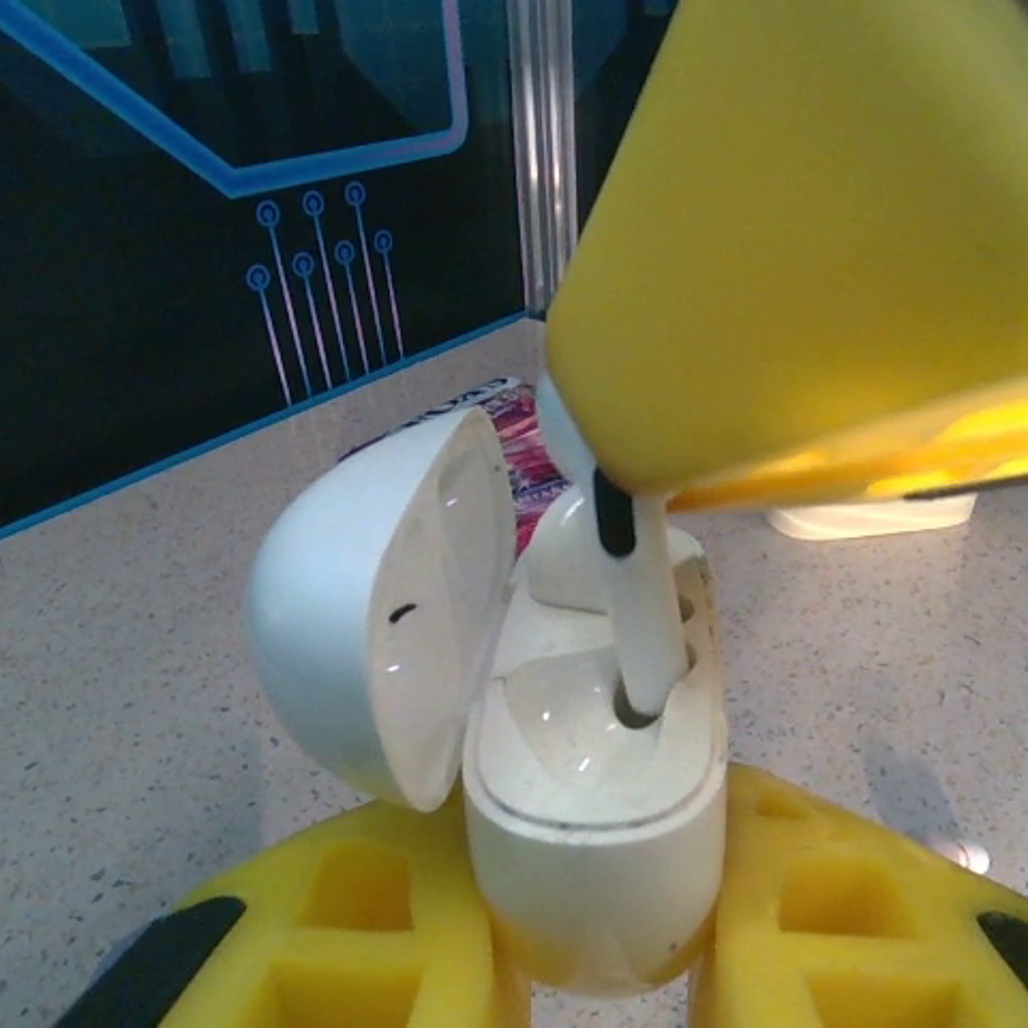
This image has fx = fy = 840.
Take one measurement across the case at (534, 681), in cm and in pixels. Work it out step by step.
Actual size: about 4.4 cm
Edge pixels: (330, 472), (720, 870)
Size in pixels = sqrt((720 - 330)^2 + (870 - 472)^2) = 557 px
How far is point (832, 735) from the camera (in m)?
0.327
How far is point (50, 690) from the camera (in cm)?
35.6
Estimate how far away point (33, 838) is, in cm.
29.3
